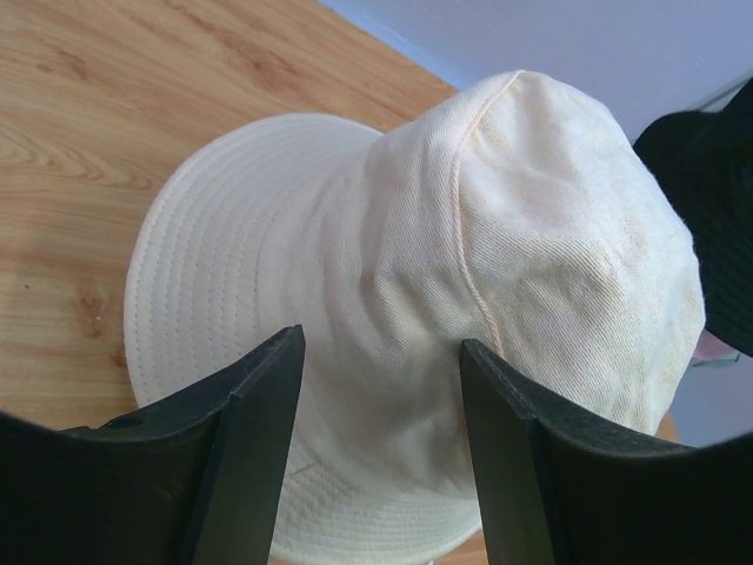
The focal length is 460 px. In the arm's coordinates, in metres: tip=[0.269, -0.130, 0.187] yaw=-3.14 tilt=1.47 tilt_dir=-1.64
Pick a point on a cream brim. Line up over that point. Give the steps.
Cream brim: at (192, 323)
Going straight down, the gripper lands at: (381, 343)
Gap right in the image ≈ -0.045 m
Gap up in the image ≈ 0.019 m
Image right, in the arm's axes = (cos(yaw), sin(yaw)) = (cos(-3.14), sin(-3.14)) = (-1.000, -0.002)
Image up, in the arm's axes = (-sin(yaw), cos(yaw)) = (0.002, -1.000)
Move = gap right × image right + gap up × image up = -0.045 × (-1.000, -0.002) + 0.019 × (0.002, -1.000) = (0.045, -0.019) m
Target = tip + move = (0.269, -0.130) + (0.045, -0.019) = (0.314, -0.149) m
Distance to move = √(0.045² + (-0.019)²) = 0.049 m
Lined up before moving (within 0.02 m)? 0.049 ≥ 0.02, so no
